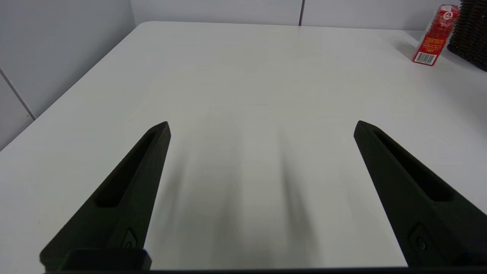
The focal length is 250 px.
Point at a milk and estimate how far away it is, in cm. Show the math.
Pixel: (434, 35)
Opposite edges: (428, 30), (447, 40)
Span in the image = sqrt((447 - 428)^2 + (40 - 30)^2) = 21 px
Actual span ≈ 3.4 cm
Distance from the camera = focal length * actual span / span in the image = 250 * 3.4 / 21 = 40.5 cm
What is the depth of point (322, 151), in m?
0.265
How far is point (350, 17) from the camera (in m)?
0.582
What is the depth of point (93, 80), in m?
0.367
